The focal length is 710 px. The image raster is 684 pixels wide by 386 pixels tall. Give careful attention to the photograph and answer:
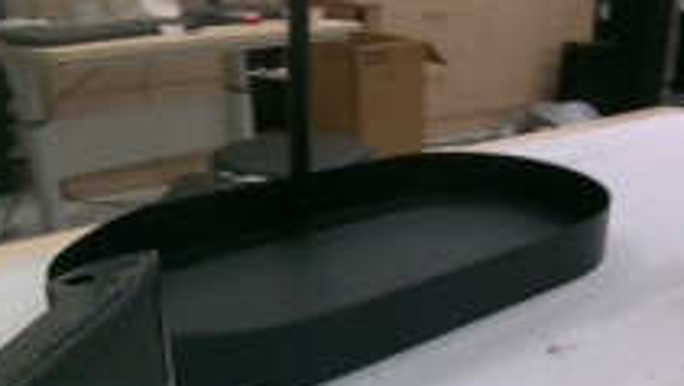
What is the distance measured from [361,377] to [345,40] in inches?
82.65

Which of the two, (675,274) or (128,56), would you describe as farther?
(128,56)

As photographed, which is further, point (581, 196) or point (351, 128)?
point (351, 128)

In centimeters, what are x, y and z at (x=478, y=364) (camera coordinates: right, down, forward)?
(5.5, 6.9, 27.6)

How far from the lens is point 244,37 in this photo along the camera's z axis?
5.380ft

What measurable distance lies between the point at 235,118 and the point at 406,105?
2.173ft

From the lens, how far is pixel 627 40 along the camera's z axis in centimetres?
146.8

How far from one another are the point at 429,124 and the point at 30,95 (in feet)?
5.794

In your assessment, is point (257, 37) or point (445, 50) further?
point (445, 50)

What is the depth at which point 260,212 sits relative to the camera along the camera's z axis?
0.410 meters

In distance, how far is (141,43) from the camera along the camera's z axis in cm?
149.4

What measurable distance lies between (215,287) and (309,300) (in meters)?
0.051

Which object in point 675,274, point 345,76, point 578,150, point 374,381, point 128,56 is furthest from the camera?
point 345,76

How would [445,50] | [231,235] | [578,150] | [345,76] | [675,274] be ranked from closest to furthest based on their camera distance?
[675,274] < [231,235] < [578,150] < [345,76] < [445,50]

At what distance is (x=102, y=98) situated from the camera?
7.780ft

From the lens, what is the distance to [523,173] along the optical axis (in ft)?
1.489

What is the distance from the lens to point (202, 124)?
207.9 cm

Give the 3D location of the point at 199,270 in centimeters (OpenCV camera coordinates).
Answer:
(-7.3, 4.1, 37.1)

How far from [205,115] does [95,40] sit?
0.566 metres

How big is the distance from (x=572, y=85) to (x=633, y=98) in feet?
5.158

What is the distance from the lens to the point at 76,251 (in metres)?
0.334

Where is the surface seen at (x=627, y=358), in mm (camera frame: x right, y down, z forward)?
(118, 68, 276)

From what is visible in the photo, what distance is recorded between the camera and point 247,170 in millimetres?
1256
